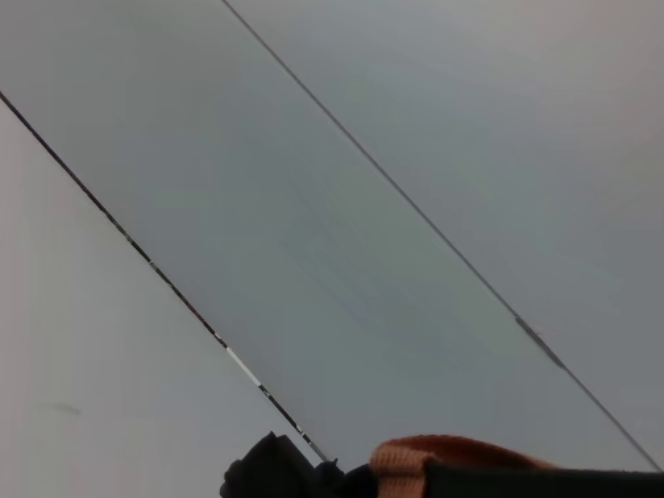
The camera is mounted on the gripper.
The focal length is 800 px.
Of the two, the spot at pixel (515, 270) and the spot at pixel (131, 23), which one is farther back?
The spot at pixel (131, 23)

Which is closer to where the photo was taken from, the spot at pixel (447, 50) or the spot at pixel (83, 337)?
The spot at pixel (447, 50)

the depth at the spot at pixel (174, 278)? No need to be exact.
915 mm

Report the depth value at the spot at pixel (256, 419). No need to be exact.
900 mm

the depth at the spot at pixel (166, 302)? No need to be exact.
919 mm

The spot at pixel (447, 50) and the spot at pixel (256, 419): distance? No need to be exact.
540 mm

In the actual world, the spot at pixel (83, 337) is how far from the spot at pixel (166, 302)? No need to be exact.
96 mm

